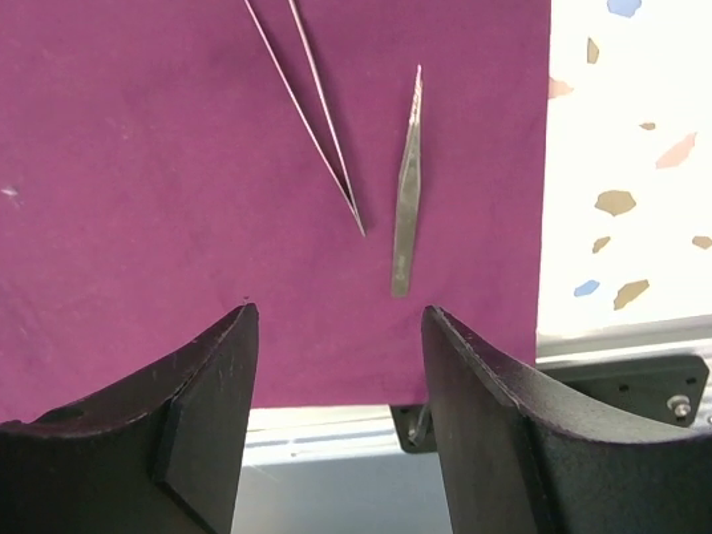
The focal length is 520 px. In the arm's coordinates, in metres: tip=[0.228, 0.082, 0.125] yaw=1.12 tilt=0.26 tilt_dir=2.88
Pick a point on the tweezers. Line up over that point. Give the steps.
Tweezers: at (343, 183)
Spot straight below the gripper: (353, 149)
Error right in the picture ≈ -0.005 m
Error up in the picture ≈ -0.019 m
Picture right, in the arm's axes = (cos(yaw), sin(yaw)) = (cos(1.12), sin(1.12)) = (0.436, 0.900)
Picture up, in the arm's axes = (-sin(yaw), cos(yaw)) = (-0.900, 0.436)
Move = error right × picture right + error up × picture up = -0.005 × (0.436, 0.900) + (-0.019) × (-0.900, 0.436) = (0.015, -0.013) m
New position = tip + move = (0.228, 0.082) + (0.015, -0.013) = (0.243, 0.069) m
Length of the move = √(0.015² + (-0.013)²) = 0.01985 m
Lined up before moving (within 0.02 m)? 0.01985 < 0.02, so yes
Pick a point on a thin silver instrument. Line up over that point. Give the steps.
Thin silver instrument: at (411, 164)
Spot straight below the gripper: (353, 149)
Error right in the picture ≈ 0.027 m
Error up in the picture ≈ -0.007 m
Picture right, in the arm's axes = (cos(yaw), sin(yaw)) = (cos(1.12), sin(1.12)) = (0.436, 0.900)
Picture up, in the arm's axes = (-sin(yaw), cos(yaw)) = (-0.900, 0.436)
Move = error right × picture right + error up × picture up = 0.027 × (0.436, 0.900) + (-0.007) × (-0.900, 0.436) = (0.018, 0.021) m
New position = tip + move = (0.228, 0.082) + (0.018, 0.021) = (0.246, 0.103) m
Length of the move = √(0.018² + 0.021²) = 0.028 m
Lined up before moving (within 0.02 m)? 0.028 ≥ 0.02, so no
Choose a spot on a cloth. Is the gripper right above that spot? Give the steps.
Cloth: at (118, 179)
Spot straight below the gripper: (353, 149)
Error right in the picture ≈ -0.117 m
Error up in the picture ≈ -0.019 m
Picture right, in the arm's axes = (cos(yaw), sin(yaw)) = (cos(1.12), sin(1.12)) = (0.436, 0.900)
Picture up, in the arm's axes = (-sin(yaw), cos(yaw)) = (-0.900, 0.436)
Move = error right × picture right + error up × picture up = -0.117 × (0.436, 0.900) + (-0.019) × (-0.900, 0.436) = (-0.034, -0.114) m
New position = tip + move = (0.228, 0.082) + (-0.034, -0.114) = (0.194, -0.032) m
Length of the move = √((-0.034)² + (-0.114)²) = 0.119 m
Lined up (within 0.02 m)? 0.119 ≥ 0.02, so no
